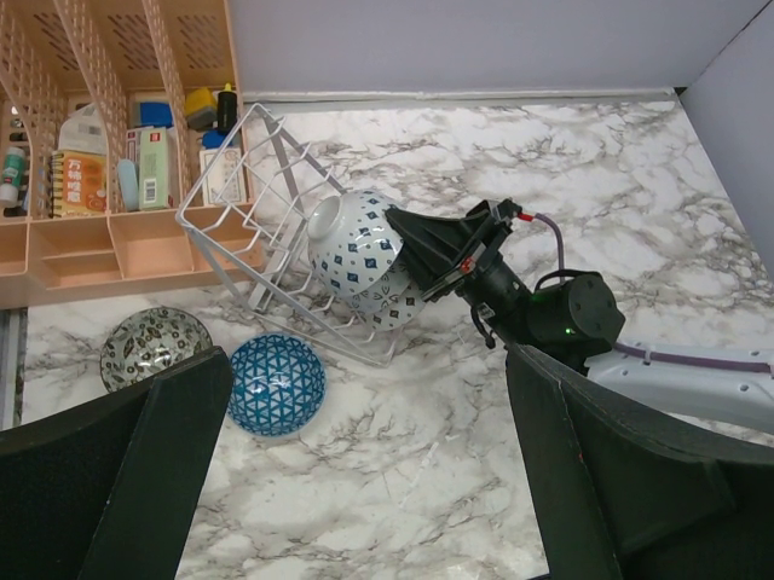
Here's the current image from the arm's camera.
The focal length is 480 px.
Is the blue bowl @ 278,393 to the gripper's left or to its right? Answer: Left.
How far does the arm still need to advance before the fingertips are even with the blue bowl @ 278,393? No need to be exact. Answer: 18 cm.
